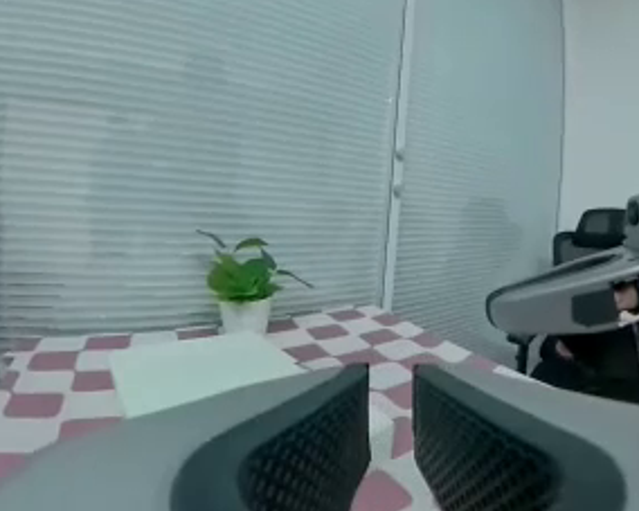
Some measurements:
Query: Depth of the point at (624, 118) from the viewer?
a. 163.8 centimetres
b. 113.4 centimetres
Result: b
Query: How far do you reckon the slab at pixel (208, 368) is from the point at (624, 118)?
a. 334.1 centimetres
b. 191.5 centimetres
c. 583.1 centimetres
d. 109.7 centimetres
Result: b
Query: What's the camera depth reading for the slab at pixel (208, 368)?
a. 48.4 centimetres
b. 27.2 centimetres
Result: a
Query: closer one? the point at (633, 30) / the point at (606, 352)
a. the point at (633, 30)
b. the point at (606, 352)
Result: b
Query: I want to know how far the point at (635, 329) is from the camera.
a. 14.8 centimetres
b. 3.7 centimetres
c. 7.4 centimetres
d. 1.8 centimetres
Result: a
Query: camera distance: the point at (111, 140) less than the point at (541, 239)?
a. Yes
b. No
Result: a
